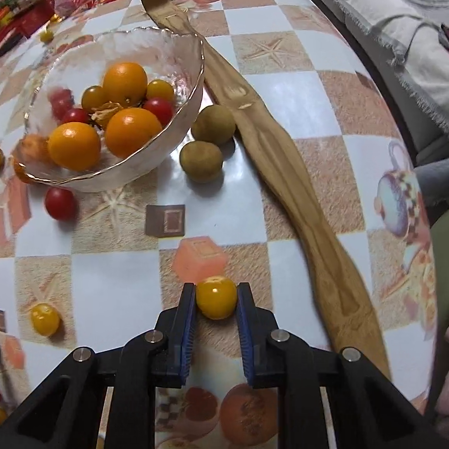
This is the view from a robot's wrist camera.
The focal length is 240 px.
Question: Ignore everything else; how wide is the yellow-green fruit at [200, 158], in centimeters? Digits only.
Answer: 2

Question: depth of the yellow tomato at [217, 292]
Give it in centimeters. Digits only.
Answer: 11

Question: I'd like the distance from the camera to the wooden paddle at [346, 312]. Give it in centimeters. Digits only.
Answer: 11

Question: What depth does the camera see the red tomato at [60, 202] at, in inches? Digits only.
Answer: 5

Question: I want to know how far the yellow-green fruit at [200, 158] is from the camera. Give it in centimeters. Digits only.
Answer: 12

